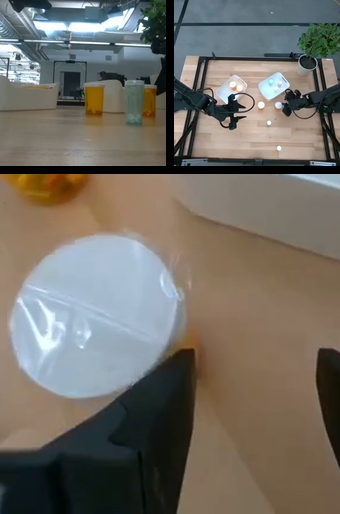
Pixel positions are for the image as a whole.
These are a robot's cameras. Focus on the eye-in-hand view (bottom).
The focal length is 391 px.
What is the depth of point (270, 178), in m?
0.128
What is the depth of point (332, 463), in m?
0.146
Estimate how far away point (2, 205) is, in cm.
19.7
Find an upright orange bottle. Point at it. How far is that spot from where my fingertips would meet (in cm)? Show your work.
Where the fingertips would meet: pixel (263, 364), depth ~ 10.9 cm
Upright orange bottle: pixel (94, 316), depth ~ 10.1 cm
Ahead = object depth - fingertip depth = 10.1 - 10.9 = -0.8 cm
Right of the fingertips ~ -4.5 cm
Down from the fingertips ~ -1.4 cm
Total distance = sqrt(ahead**2 + right**2 + down**2) = sqrt((-0.8)**2 + (-4.5)**2 + (-1.4)**2) = 4.8 cm
